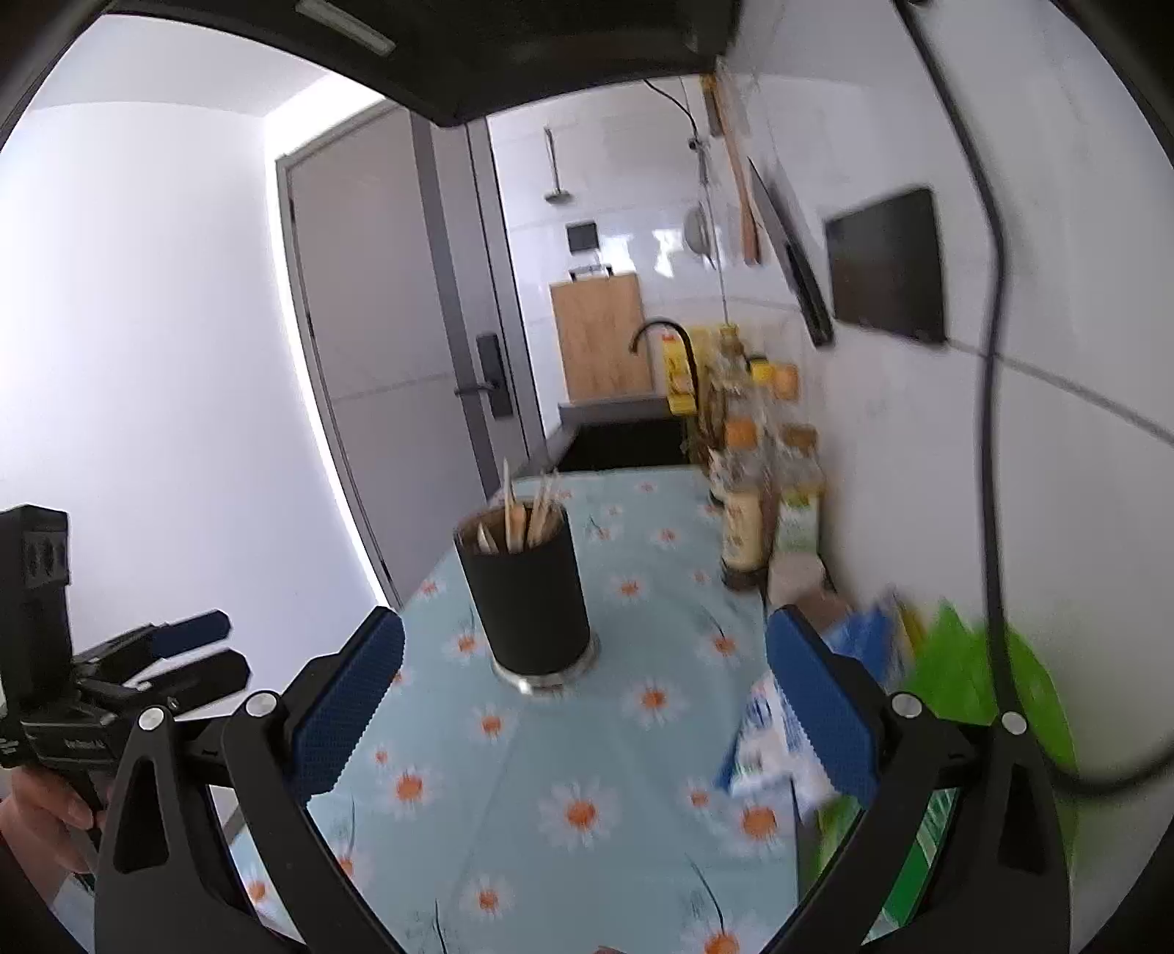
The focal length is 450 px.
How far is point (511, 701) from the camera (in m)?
0.410
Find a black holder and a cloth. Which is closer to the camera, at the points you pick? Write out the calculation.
Black holder: pixel (527, 594), depth ≈ 38.4 cm
Cloth: pixel (486, 816), depth ≈ 28.8 cm
Compare the depths: 28.8 < 38.4
Closer to the camera: cloth
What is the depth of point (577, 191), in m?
1.108
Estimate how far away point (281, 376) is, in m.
1.434
